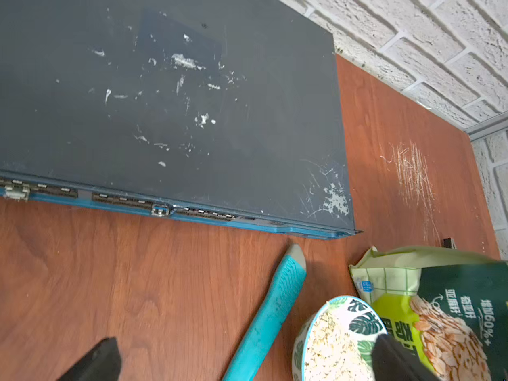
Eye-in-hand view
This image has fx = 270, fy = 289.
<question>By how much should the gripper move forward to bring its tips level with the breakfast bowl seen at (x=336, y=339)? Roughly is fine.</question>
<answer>About 12 cm</answer>
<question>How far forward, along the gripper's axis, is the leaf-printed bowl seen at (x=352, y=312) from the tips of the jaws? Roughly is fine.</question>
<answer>About 14 cm</answer>
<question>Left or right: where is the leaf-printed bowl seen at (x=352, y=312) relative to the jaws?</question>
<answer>Right</answer>
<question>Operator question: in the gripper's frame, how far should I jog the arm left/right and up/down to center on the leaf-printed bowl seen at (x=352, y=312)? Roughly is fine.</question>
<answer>11 cm right, 15 cm down</answer>
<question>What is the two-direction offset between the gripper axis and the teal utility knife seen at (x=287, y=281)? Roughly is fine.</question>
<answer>4 cm right, 12 cm down</answer>
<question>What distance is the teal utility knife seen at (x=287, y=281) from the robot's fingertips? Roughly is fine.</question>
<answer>About 20 cm</answer>
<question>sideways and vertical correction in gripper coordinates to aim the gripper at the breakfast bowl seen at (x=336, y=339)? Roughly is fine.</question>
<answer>9 cm right, 17 cm down</answer>
